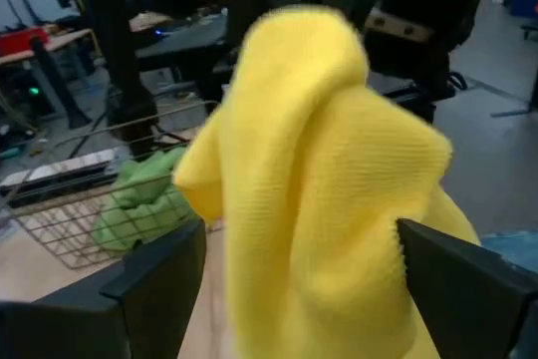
Checking: how far is the yellow cloth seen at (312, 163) from my camera right now? A rough figure will do.
10 centimeters

